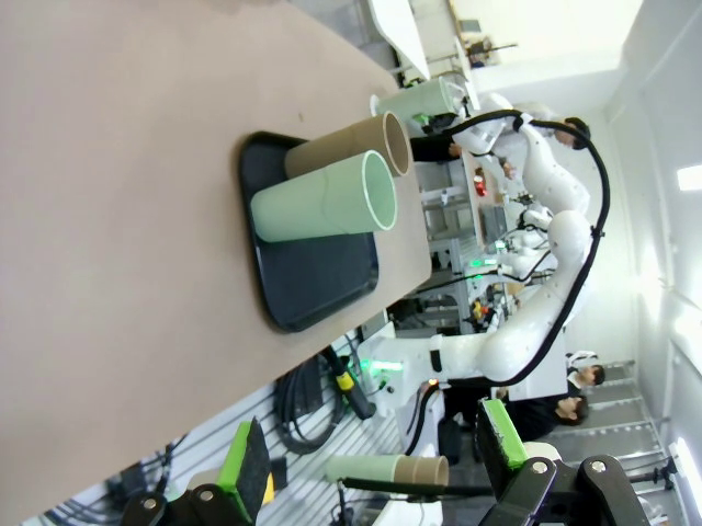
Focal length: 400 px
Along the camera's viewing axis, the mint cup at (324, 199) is 0.407 m out.
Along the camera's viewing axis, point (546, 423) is 2.125 m out.
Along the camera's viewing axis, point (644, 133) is 3.140 m out.
